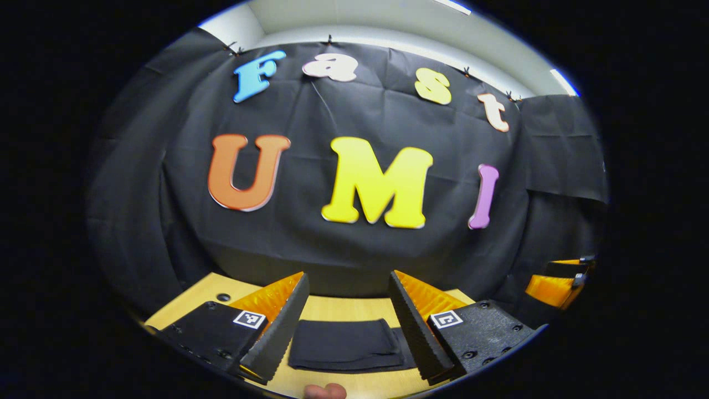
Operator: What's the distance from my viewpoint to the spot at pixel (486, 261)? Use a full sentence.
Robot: In camera coordinates, the spot at pixel (486, 261) has a depth of 0.561 meters.
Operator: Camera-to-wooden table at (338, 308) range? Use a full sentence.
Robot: Looking through the camera, the wooden table at (338, 308) is about 0.485 meters away.
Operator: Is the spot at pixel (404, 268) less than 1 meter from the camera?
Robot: Yes.
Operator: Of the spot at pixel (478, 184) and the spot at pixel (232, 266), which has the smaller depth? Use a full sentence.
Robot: Between the spot at pixel (478, 184) and the spot at pixel (232, 266), the lens is nearest to the spot at pixel (232, 266).
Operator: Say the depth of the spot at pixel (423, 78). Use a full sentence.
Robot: The camera is separated from the spot at pixel (423, 78) by 0.538 meters.
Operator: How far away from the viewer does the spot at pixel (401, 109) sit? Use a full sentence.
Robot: The spot at pixel (401, 109) has a depth from the camera of 0.529 meters.
